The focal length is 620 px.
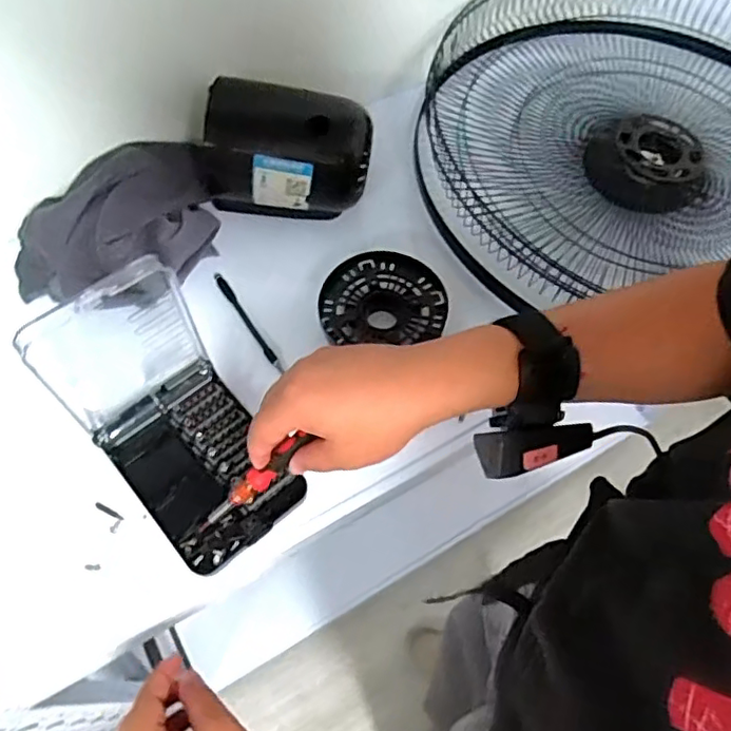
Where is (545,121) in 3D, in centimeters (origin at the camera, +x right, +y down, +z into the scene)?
(19.5, -26.4, 67.8)

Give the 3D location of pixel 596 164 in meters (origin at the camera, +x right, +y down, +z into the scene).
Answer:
(0.243, -0.212, 0.661)

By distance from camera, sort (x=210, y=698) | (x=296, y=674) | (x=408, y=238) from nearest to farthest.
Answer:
1. (x=210, y=698)
2. (x=408, y=238)
3. (x=296, y=674)

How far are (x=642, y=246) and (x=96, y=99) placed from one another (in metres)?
0.56

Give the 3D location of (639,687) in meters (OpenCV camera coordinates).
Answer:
(0.125, 0.147, 0.286)

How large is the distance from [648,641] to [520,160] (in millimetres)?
484

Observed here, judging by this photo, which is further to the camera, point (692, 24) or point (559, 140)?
point (692, 24)

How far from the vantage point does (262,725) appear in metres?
1.18

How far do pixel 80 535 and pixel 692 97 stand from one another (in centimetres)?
77.9

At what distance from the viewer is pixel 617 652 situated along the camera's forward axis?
0.32 meters

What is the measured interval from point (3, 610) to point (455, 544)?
927 millimetres

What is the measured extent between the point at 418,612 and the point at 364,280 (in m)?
0.92

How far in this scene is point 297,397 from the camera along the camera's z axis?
0.36 m

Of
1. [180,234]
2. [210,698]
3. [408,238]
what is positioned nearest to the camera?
[210,698]

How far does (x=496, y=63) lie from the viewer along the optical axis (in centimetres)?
70.2

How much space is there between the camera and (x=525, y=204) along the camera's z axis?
0.62 m

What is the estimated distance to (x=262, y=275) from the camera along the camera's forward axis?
60.6 cm

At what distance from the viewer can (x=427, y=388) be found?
35.3cm

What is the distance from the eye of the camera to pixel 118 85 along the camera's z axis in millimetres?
616

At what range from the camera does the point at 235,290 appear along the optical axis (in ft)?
1.94

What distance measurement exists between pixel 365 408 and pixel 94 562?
27.1 cm

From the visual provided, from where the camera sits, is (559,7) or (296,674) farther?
(296,674)

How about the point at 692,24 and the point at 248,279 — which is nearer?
the point at 248,279
